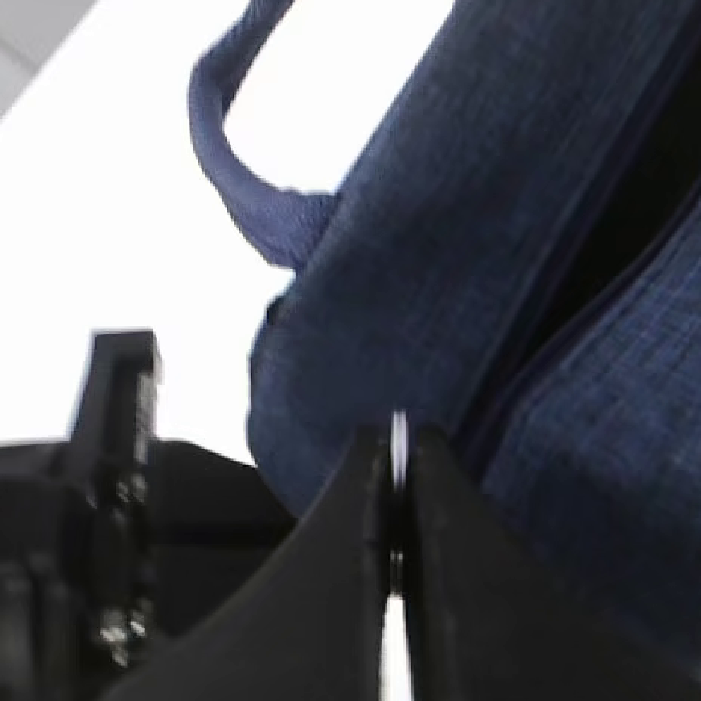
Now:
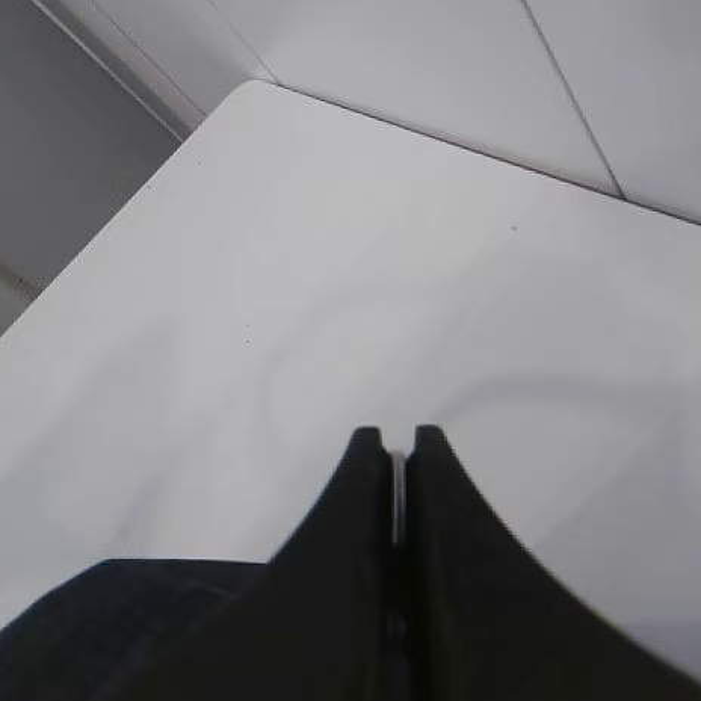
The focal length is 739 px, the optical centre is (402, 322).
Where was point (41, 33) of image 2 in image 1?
out of view
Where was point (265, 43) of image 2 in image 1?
out of view
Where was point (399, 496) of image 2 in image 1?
on the gripper
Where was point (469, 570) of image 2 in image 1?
on the gripper
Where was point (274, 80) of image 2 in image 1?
out of view
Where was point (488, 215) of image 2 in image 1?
out of view
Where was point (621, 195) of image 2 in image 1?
out of view
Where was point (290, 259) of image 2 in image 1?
out of view
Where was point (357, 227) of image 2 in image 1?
out of view
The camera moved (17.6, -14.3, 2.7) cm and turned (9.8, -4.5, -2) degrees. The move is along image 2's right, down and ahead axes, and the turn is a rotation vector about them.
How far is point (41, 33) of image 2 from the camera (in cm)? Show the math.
In image 1: out of view, so can't triangulate
Depth by eye ≈ 117.4 cm
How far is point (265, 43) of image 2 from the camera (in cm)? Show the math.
In image 1: out of view, so can't triangulate
Depth by eye ≈ 63.0 cm
